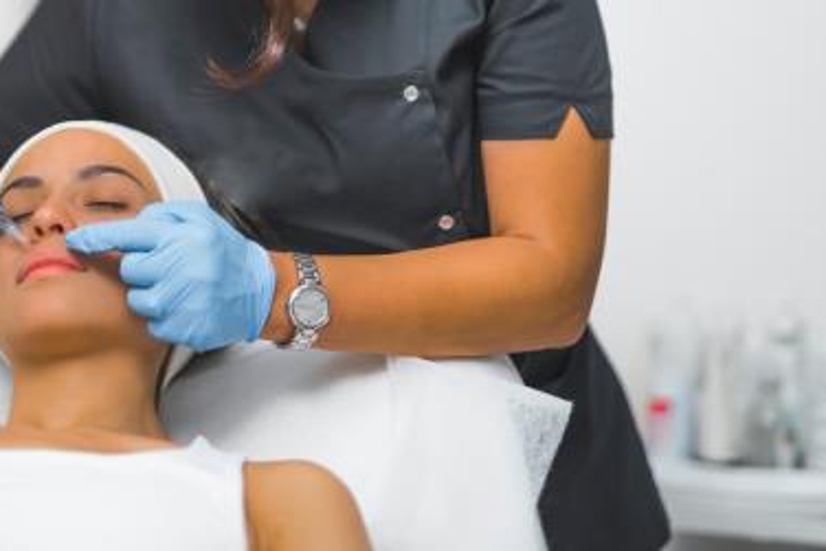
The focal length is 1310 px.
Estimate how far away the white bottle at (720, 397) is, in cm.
217.0
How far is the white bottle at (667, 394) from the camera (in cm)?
221.5
